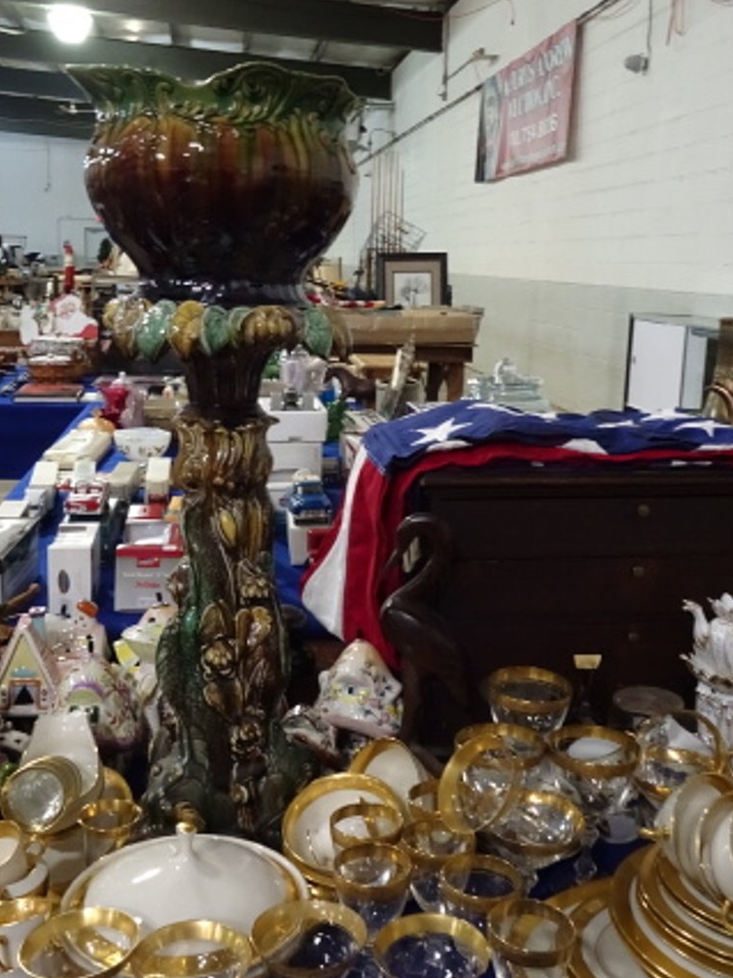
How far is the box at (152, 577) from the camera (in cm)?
172.5
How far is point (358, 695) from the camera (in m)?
1.113
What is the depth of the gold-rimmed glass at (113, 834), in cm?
101.1
